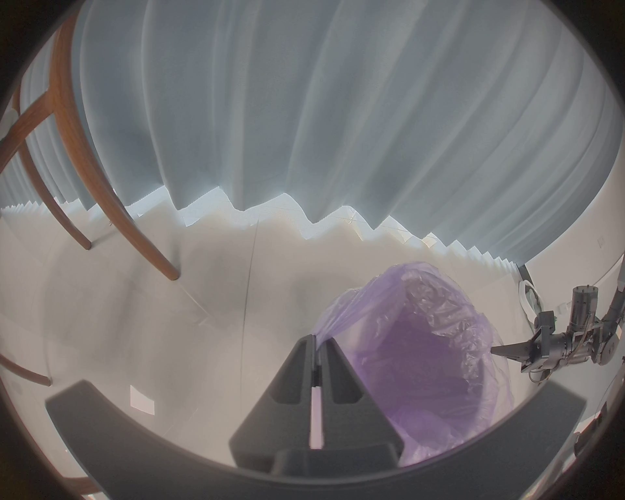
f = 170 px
Which is at a greater distance from the camera, pixel 361,267 or pixel 293,127?

It's pixel 361,267.

Need depth of pixel 205,171 from the camera. Report lengths in cm.

Pixel 205,171 sits about 36.5 cm away.

Depth to pixel 413,217, please. Report lengths in cm.

Somewhere near 54.6 cm.

Figure out the depth difference between pixel 293,216 and the closer pixel 219,130
Report lengths in cm.

That's about 20.7 cm.

Work out how far pixel 451,194 is from the camera's viewpoint. Report lengths in cm.

Estimated at 41.8 cm.

